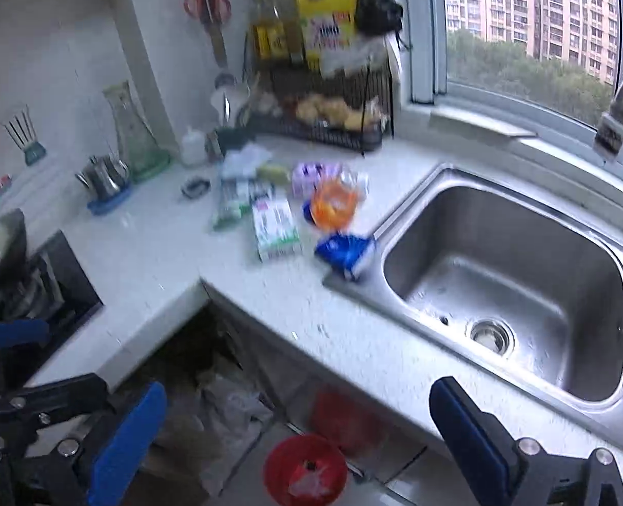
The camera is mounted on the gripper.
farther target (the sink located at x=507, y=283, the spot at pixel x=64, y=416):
The sink located at x=507, y=283.
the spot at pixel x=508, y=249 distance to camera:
56.5 cm.
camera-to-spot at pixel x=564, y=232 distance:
45.4 cm.
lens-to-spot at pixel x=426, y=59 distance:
60.8 cm.
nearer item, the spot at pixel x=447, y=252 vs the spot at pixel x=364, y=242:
The spot at pixel x=364, y=242.
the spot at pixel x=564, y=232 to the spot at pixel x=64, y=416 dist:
69.3 cm.
